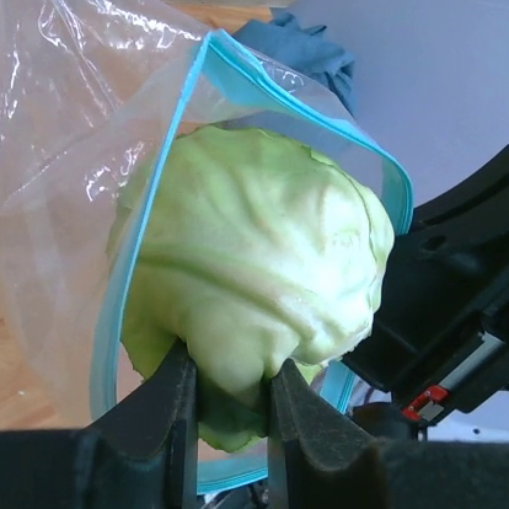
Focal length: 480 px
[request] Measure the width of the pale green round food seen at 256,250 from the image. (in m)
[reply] 0.066 meters.
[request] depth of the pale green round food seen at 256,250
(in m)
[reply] 0.121 meters.
